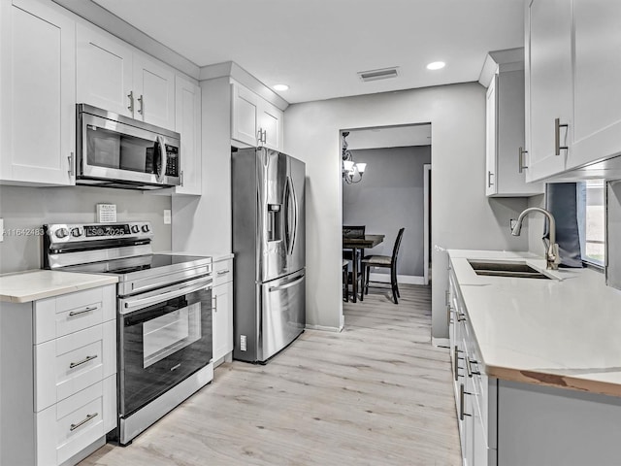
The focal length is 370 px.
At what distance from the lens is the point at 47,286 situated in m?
1.70

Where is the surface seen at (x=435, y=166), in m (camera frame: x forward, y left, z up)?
(3.57, -1.20, 0.64)

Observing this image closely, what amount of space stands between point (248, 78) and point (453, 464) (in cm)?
316

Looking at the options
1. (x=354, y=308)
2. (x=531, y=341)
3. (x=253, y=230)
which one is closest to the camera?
(x=531, y=341)

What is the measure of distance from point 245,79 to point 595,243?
112 inches

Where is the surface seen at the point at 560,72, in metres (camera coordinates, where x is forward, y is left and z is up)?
(1.34, -0.90, 0.58)

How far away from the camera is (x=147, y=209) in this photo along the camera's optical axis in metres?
3.01

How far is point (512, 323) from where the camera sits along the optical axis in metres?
1.13

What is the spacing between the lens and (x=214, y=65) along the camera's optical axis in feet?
10.1

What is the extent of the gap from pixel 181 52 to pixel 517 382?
3004 mm

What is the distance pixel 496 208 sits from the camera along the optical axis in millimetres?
3400

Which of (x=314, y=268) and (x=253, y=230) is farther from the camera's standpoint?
(x=314, y=268)

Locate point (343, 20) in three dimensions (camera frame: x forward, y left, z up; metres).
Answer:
(2.38, -0.22, 1.36)

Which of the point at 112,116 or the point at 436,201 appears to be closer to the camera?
the point at 112,116

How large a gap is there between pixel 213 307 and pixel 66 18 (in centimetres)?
203

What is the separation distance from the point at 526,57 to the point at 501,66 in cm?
108

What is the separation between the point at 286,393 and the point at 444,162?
2.49m

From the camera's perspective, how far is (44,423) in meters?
1.63

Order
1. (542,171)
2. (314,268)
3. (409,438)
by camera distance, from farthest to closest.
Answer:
(314,268) > (409,438) > (542,171)

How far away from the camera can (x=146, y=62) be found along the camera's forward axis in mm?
2604

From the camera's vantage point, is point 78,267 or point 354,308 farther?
point 354,308

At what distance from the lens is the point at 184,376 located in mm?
2430

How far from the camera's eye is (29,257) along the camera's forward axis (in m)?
2.13
